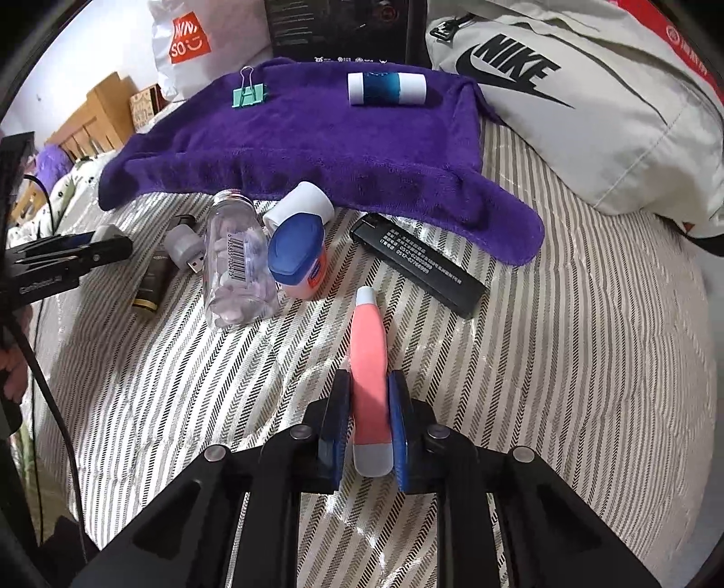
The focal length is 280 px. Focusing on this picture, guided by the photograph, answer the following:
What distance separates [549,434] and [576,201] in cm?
19.6

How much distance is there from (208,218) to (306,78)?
0.25 m

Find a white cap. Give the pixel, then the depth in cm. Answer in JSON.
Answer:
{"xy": [301, 204], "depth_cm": 13.9}

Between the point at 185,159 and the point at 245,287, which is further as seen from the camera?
the point at 185,159

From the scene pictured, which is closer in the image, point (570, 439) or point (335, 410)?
point (335, 410)

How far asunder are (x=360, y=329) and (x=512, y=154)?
0.21 m

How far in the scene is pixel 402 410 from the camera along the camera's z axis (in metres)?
0.08

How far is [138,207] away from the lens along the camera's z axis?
189 mm

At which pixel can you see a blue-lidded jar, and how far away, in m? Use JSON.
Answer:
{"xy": [299, 256], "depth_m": 0.116}

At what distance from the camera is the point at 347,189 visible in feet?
0.49

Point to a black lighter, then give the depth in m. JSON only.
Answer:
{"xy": [419, 265], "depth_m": 0.139}

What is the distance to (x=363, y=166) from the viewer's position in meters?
0.14

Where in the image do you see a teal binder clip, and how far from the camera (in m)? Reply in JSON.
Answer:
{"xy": [248, 96], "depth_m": 0.233}

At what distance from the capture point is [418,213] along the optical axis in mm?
156

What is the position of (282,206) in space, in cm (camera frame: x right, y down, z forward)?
(-4.7, -5.6, 14.0)

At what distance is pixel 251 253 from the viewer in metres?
0.13

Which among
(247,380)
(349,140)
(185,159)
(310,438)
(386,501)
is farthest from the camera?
(349,140)

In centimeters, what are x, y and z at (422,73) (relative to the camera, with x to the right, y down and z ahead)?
(5.7, -24.9, 21.4)

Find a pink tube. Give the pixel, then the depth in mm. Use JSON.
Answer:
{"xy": [369, 358], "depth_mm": 117}

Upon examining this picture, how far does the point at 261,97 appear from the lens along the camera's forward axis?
23.6 cm

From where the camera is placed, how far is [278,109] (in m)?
0.23

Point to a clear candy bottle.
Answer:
(238, 267)
